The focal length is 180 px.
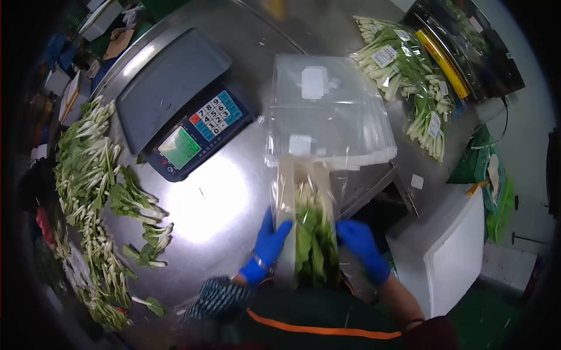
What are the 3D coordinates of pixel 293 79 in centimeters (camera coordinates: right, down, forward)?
(1.8, -27.2, 46.7)

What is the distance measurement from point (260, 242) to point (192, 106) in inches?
13.33

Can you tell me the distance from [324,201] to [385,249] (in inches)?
22.07

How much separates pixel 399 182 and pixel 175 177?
0.671m

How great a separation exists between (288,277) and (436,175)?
58.6 cm

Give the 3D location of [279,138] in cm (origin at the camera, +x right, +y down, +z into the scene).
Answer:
(-2.1, -9.0, 46.3)

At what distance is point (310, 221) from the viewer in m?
0.350

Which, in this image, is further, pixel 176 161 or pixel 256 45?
pixel 256 45

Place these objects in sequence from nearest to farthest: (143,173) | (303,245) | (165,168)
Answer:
1. (303,245)
2. (165,168)
3. (143,173)

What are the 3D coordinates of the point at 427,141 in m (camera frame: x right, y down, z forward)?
(0.473, -0.107, 0.462)

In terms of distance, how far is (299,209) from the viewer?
36.6cm

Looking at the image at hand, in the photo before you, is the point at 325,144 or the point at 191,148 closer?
the point at 191,148

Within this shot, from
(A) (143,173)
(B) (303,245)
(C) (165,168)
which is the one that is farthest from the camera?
(A) (143,173)

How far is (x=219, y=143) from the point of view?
440 millimetres

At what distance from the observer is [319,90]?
466mm

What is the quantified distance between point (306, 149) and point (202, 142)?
268mm

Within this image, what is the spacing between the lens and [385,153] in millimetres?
467

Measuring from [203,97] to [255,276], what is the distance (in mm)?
397

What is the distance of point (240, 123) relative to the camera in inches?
17.14

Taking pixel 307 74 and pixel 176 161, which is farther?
pixel 307 74

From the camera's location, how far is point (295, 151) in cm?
46.1

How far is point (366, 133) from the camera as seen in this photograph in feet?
1.524

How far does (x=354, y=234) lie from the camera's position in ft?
1.128
